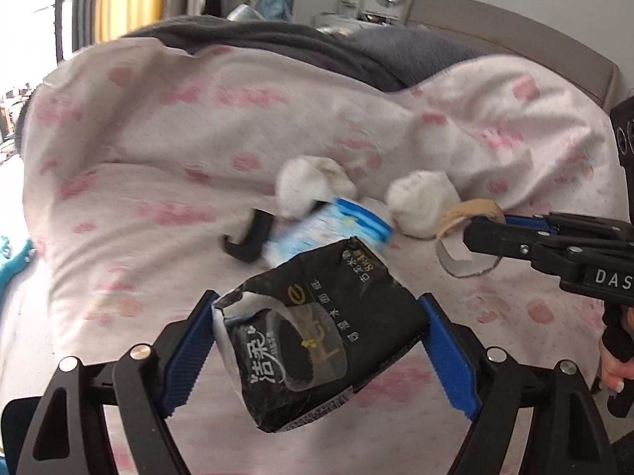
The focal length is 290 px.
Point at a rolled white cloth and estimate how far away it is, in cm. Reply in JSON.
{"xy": [314, 186], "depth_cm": 22.7}
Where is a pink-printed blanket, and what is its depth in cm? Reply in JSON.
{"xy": [158, 135], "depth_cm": 25.9}
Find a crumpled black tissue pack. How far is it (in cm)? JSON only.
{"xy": [321, 344], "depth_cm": 8.9}
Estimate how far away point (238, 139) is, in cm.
26.2
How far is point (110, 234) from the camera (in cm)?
19.2
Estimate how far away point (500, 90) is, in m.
0.237
